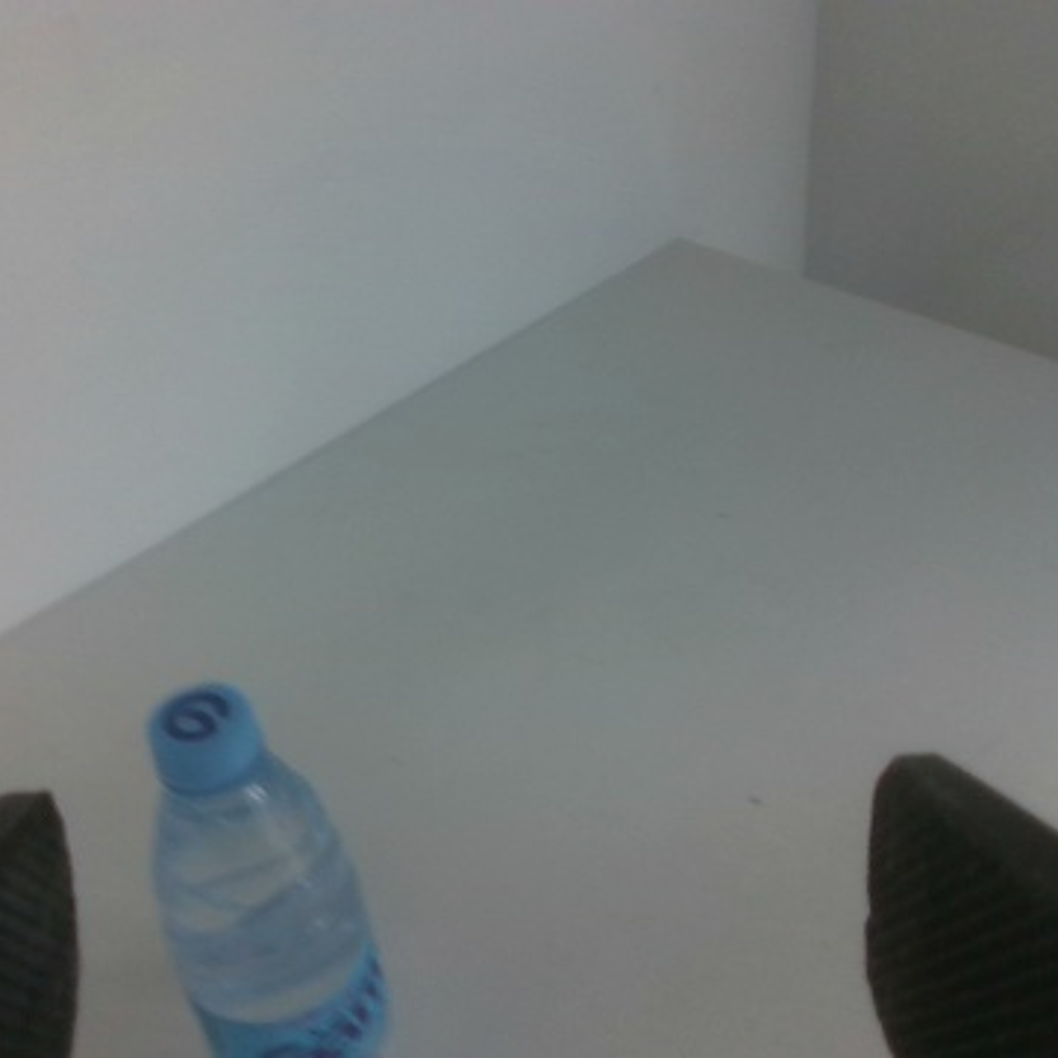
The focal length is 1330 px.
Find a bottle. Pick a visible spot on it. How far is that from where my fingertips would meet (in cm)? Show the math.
Where the fingertips would meet: pixel (481, 875), depth ≈ 11.9 cm
Bottle: pixel (257, 883), depth ≈ 38.6 cm
Forward = object depth - fingertip depth = 38.6 - 11.9 = 26.7 cm
Right of the fingertips ≈ -5.6 cm
Down from the fingertips ≈ 7.2 cm
Total distance = √(forward² + right² + down²) = √(26.7² + (-5.6)² + 7.2²) = 28.2 cm
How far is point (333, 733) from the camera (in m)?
0.600
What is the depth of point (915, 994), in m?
0.109
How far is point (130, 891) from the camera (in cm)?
54.5
